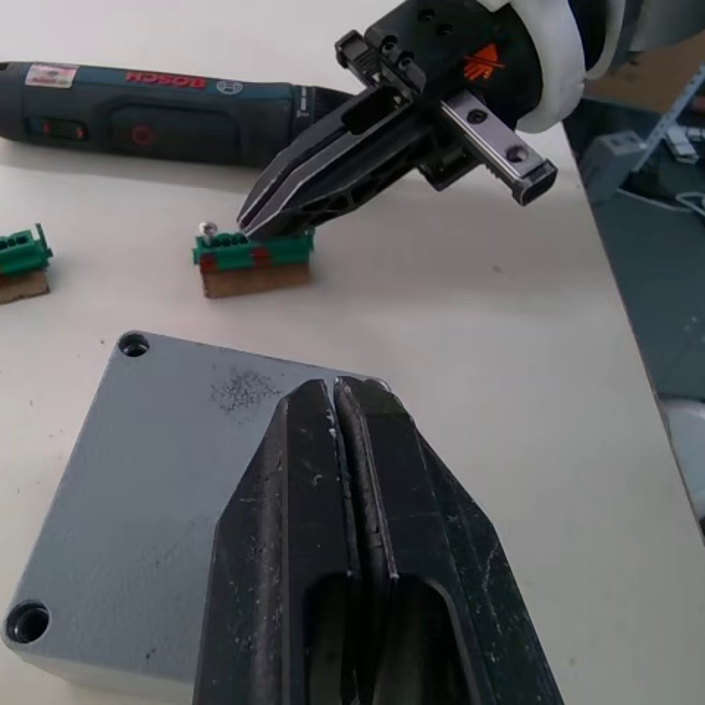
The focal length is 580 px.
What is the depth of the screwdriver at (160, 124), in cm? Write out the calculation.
Physical size ≈ 3.6 cm
Edge pixels: (157, 158), (165, 73)
Size in the image = √((165 − 157)² + (158 − 73)²) = 85 px
Distance from the camera = focal length × physical size / size in the image = 580 × 3.6 / 85 = 24.6 cm
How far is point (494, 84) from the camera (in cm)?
18.8
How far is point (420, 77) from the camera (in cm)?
17.9
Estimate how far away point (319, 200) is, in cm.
20.2
